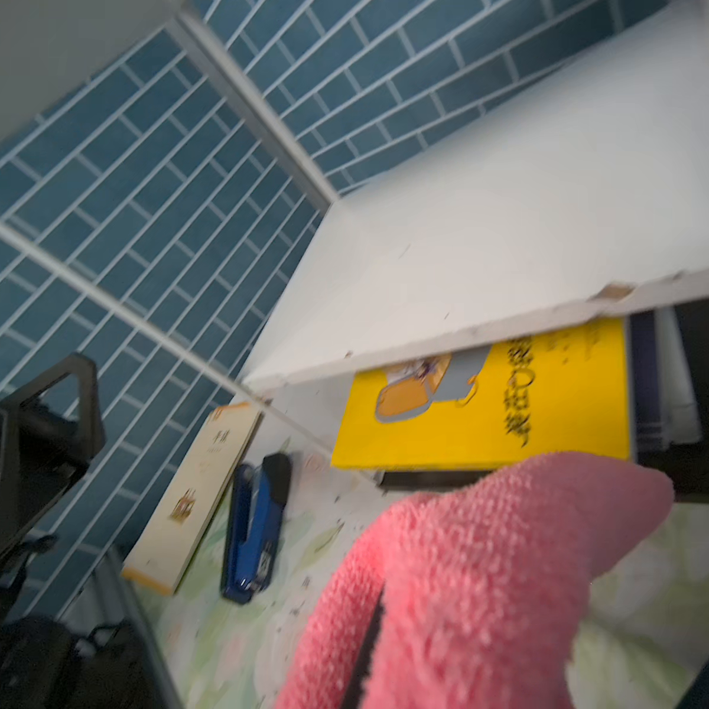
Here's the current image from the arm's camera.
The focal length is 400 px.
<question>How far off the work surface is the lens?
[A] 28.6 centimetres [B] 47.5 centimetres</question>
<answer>A</answer>
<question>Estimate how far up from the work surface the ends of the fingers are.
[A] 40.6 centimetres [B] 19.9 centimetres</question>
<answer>B</answer>
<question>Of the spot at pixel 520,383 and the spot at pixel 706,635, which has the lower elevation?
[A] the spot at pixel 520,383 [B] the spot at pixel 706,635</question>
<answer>B</answer>
